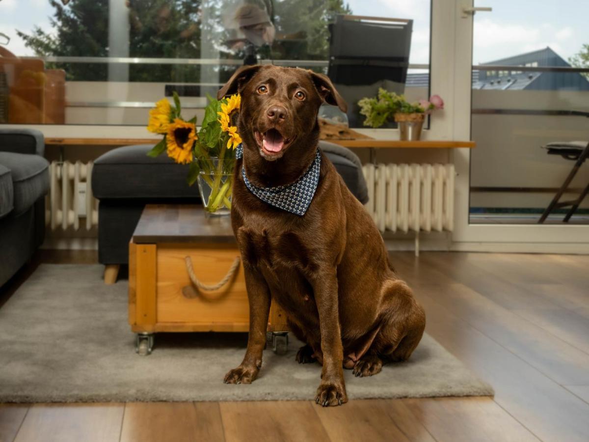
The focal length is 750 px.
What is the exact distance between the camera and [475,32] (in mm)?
4520

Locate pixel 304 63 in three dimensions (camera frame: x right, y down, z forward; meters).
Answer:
(0.06, -0.93, 4.46)

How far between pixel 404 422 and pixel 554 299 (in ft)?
5.40

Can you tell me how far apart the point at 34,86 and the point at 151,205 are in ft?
5.71

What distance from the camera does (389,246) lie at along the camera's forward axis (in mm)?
4535

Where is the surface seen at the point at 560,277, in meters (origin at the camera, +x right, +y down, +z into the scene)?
(1.30, 0.28, 3.66)

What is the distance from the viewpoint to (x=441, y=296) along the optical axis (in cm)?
321

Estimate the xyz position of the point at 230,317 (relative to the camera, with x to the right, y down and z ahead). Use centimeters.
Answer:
(-19, 29, 227)

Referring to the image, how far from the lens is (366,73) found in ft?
14.9

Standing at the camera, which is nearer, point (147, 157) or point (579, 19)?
point (147, 157)

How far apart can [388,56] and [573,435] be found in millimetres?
3225

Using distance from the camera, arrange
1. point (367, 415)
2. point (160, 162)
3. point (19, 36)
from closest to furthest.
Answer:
point (367, 415) → point (160, 162) → point (19, 36)

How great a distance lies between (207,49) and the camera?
4434 mm

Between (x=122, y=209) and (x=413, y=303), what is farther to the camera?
(x=122, y=209)

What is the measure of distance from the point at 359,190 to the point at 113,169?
1.06 metres

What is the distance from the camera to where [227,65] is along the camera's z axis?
4.45m

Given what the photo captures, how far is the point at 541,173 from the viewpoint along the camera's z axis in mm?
4547

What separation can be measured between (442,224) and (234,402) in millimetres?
2747

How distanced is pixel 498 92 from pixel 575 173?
26.4 inches

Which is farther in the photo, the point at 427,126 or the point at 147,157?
the point at 427,126

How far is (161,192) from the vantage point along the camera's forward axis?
324 cm

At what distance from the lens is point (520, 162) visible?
454 cm

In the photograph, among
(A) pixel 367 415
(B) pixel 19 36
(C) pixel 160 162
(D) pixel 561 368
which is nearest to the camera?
(A) pixel 367 415
